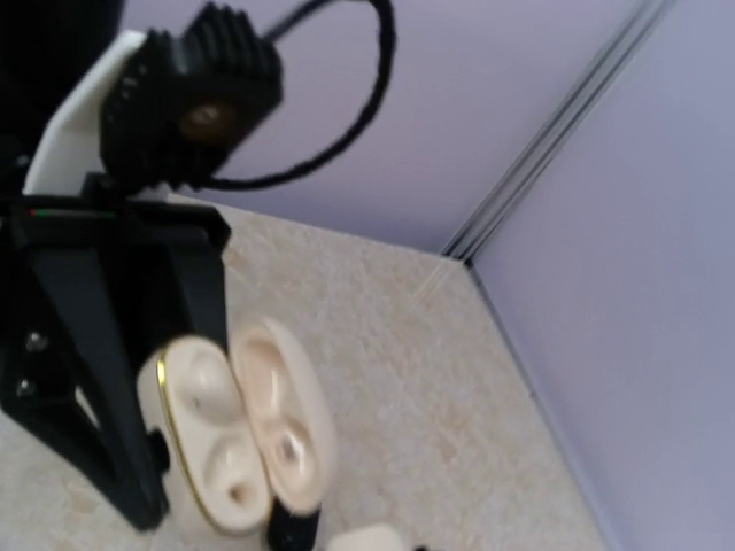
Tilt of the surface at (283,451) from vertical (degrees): 28°
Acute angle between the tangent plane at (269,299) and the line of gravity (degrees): 90°
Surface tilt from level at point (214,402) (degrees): 22°
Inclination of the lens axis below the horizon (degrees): 33°
